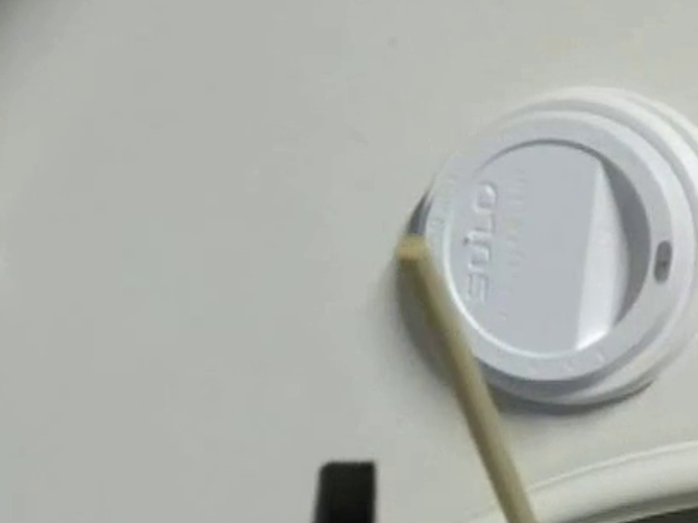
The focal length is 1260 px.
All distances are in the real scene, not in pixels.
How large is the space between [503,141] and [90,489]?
0.180m

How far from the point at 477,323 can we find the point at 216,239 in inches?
3.94

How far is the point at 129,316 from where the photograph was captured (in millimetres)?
424

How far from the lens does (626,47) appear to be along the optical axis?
15.24 inches

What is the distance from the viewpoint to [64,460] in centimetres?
42.3

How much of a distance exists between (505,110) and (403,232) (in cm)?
4.9

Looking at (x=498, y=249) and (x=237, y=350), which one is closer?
(x=498, y=249)

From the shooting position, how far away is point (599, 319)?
35.0 centimetres

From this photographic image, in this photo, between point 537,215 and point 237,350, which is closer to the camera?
point 537,215

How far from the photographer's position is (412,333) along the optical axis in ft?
1.284

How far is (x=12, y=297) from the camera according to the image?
44.0cm

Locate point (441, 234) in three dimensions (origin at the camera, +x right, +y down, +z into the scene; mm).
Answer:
(27, -8, 371)

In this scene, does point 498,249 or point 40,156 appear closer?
point 498,249

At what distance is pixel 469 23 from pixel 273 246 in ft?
0.307

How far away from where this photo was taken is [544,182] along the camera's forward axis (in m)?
0.357

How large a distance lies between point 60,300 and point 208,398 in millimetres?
66

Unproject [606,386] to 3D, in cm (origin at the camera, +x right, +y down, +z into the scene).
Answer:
(7.4, 3.6, 35.8)

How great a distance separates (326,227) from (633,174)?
0.347 feet

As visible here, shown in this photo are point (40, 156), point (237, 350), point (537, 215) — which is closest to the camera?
point (537, 215)

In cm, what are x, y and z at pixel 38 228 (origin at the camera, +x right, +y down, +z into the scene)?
(-10.7, -1.1, 44.1)

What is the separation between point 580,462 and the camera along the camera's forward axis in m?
0.368

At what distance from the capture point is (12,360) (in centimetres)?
43.6

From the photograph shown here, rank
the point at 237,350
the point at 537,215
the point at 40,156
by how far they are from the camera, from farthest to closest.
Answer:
the point at 40,156 → the point at 237,350 → the point at 537,215
